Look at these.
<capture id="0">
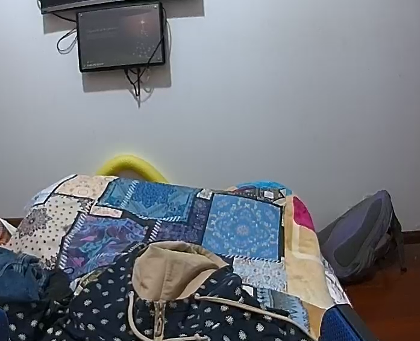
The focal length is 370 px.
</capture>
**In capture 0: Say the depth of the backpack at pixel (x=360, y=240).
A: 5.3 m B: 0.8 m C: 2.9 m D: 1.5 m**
D

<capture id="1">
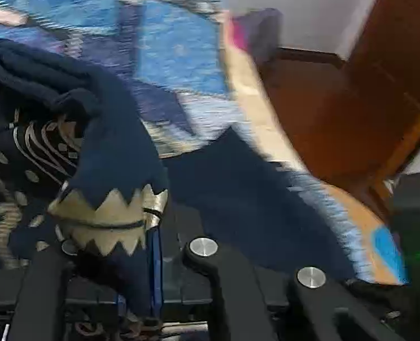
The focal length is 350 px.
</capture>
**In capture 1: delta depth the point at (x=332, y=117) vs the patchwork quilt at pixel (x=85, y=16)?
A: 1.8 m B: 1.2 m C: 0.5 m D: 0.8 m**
B

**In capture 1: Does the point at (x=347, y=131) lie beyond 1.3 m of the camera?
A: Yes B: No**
A

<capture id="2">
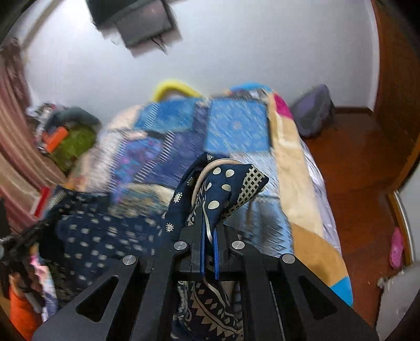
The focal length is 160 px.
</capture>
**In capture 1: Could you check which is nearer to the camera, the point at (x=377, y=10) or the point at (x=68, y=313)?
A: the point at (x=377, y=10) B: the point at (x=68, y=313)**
B

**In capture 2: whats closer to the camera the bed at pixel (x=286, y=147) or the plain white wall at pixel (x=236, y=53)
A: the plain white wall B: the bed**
B

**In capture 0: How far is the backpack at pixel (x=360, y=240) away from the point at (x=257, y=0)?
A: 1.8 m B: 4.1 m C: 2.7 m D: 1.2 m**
D

